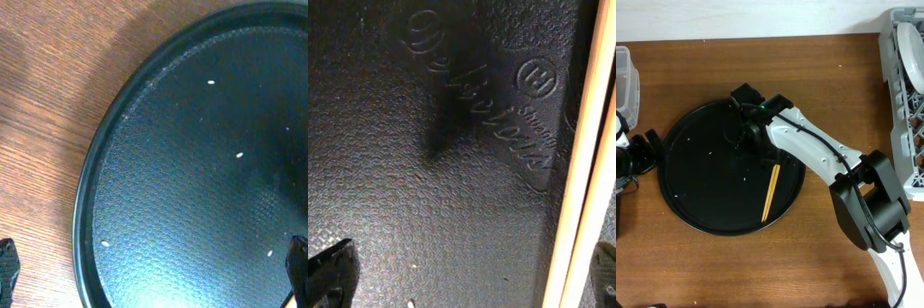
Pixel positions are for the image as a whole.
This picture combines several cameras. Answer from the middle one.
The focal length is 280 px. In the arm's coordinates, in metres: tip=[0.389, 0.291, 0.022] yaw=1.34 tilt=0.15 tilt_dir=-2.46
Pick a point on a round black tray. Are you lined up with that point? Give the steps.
Round black tray: at (371, 128)
Going straight down, the gripper lands at: (478, 213)
Error right in the picture ≈ -0.045 m
Error up in the picture ≈ 0.037 m
Picture right, in the arm's axes = (cos(yaw), sin(yaw)) = (cos(1.34), sin(1.34)) = (0.229, 0.973)
Picture up, in the arm's axes = (-sin(yaw), cos(yaw)) = (-0.973, 0.229)
Move = error right · picture right + error up · picture up = -0.045 · (0.229, 0.973) + 0.037 · (-0.973, 0.229) = (-0.046, -0.035) m
Target = tip + move = (0.389, 0.291) + (-0.046, -0.035) = (0.343, 0.256) m
Length of the move = √((-0.046)² + (-0.035)²) = 0.058 m
Lined up (within 0.02 m)? 0.058 ≥ 0.02, so no
